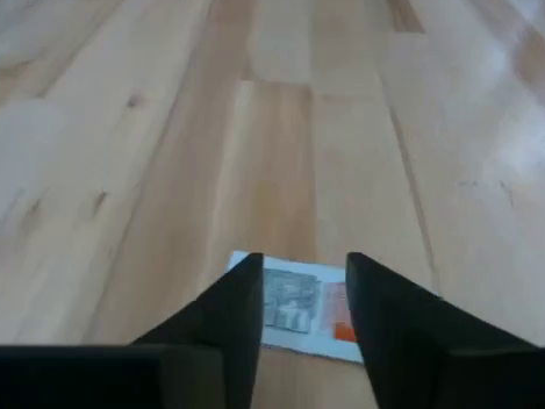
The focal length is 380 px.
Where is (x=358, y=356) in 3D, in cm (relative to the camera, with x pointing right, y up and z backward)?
(2.8, -4.9, -12.1)

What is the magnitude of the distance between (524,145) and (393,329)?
0.556 feet

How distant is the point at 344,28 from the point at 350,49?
0.03m

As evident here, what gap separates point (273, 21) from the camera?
0.954 ft

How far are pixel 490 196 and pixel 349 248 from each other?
0.244 feet

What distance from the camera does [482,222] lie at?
6.26 inches

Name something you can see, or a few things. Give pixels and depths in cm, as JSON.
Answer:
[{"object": "packet", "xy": [299, 307], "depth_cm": 13.2}]

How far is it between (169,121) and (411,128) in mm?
130

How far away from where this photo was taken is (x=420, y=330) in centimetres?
6.4

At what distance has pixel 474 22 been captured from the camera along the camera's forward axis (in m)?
0.30

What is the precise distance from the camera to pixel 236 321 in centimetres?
6.7

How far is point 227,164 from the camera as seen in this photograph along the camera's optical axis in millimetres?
180

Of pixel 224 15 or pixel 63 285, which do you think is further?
pixel 224 15

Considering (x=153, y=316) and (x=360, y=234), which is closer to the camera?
(x=153, y=316)

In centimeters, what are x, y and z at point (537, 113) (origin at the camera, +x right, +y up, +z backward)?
(15.2, 5.2, -21.4)

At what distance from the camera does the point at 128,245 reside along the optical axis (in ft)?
0.48

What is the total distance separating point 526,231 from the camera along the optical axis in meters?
0.16

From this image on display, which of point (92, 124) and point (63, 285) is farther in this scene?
point (92, 124)
